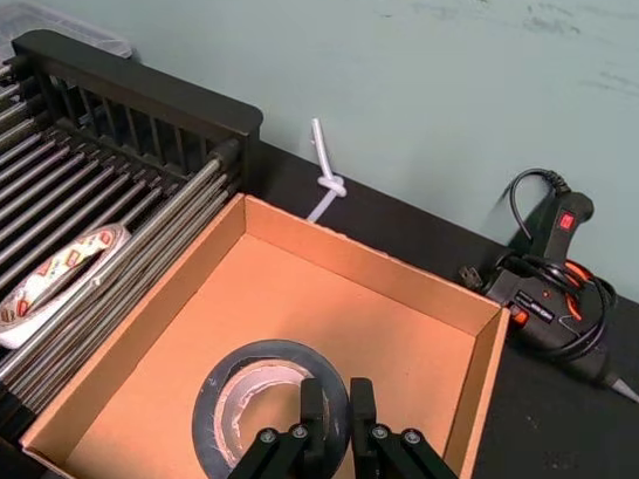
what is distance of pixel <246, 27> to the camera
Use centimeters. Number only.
37.9
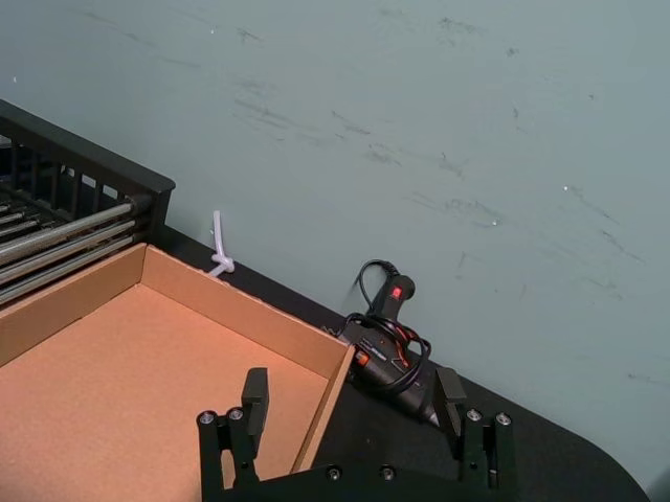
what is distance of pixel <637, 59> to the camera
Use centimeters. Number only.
29.8
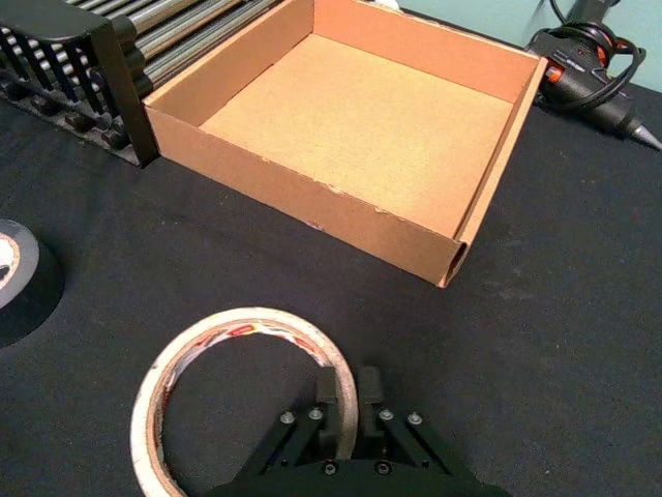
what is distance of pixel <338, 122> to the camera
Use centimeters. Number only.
29.5
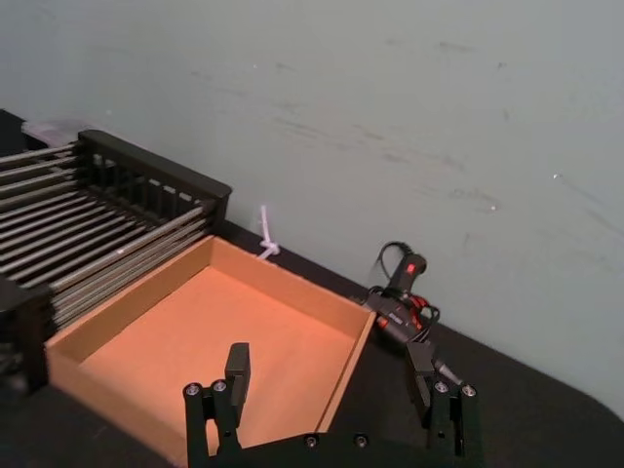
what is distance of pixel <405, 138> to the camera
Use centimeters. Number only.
41.4
